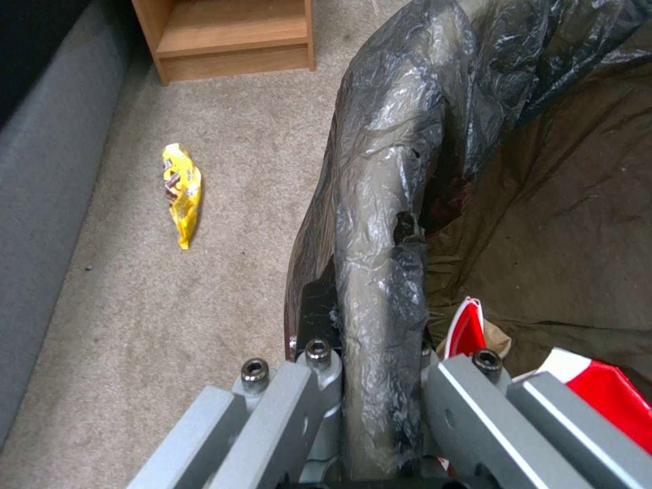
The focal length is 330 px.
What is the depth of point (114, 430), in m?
0.466
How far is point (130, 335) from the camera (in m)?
0.533
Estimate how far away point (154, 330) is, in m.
0.535
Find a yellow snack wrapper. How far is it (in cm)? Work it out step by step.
Position in the image: (183, 193)
Opposite edges: (167, 197), (202, 194)
Apparent span = √((202 − 167)² + (197 − 194)²) = 35 px
True span ≈ 7.0 cm
Depth = focal length × true span ÷ apparent span = 330 × 7.0 ÷ 35 = 66.0 cm
